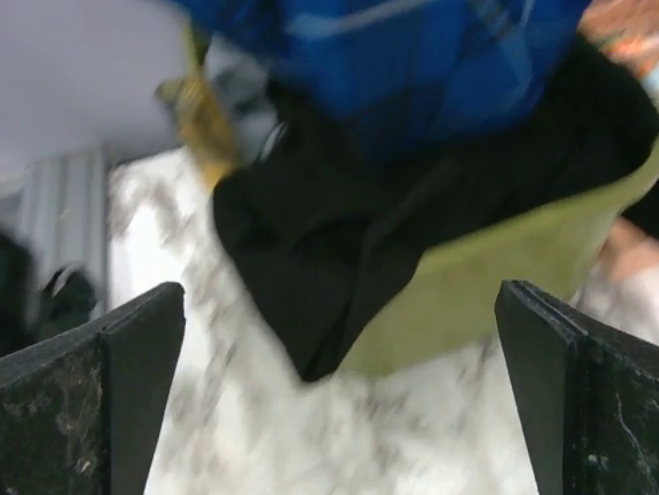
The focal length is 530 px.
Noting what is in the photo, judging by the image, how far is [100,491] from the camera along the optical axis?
0.343 ft

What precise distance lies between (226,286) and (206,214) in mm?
97

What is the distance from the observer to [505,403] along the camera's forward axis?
0.381 metres

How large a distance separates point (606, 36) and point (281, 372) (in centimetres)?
49.0

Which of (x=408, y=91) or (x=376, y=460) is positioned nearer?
(x=408, y=91)

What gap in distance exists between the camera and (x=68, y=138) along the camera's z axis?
0.619m

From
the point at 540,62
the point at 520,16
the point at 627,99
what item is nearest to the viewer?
the point at 520,16

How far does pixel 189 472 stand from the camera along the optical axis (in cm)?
39.0

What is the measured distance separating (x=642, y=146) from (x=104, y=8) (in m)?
0.491

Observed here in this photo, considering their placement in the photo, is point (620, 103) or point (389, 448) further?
point (389, 448)

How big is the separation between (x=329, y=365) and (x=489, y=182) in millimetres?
149

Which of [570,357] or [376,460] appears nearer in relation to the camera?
[570,357]

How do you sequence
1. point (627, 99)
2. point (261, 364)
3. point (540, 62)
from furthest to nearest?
point (261, 364) > point (627, 99) > point (540, 62)

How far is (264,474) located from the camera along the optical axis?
15.00 inches

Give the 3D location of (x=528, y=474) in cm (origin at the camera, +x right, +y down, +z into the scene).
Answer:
(13.4, 15.3, 35.0)

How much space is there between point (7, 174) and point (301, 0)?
22.00 inches

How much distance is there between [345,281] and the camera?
25.3 centimetres

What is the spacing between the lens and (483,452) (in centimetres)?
36.4

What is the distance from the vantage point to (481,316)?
0.360 meters

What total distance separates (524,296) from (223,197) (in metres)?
0.200

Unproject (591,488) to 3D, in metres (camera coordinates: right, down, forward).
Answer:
(0.046, 0.043, 0.091)

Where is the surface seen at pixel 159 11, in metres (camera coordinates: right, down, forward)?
(-0.170, -0.237, 0.528)

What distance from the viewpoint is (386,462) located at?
371 mm
